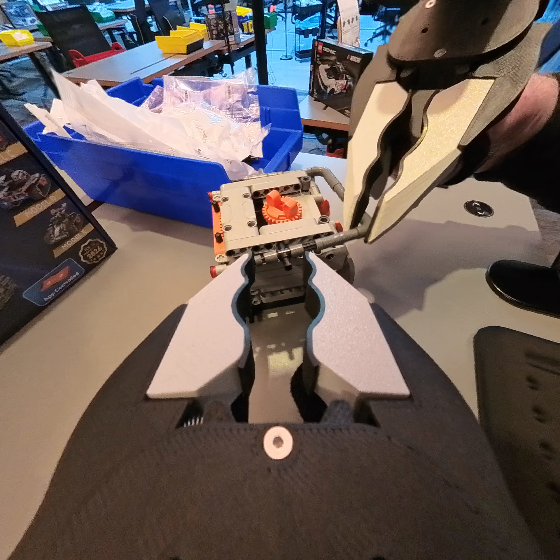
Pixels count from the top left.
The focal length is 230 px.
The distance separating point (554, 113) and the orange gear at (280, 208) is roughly 7.9 inches.
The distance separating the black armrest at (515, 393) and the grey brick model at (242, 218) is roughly 9.3 inches.
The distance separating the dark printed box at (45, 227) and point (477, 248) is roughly 18.1 inches.
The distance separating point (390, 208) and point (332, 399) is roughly 4.5 inches.
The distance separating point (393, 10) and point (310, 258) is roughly 230.5 inches.
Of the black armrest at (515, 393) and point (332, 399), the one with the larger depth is the black armrest at (515, 393).
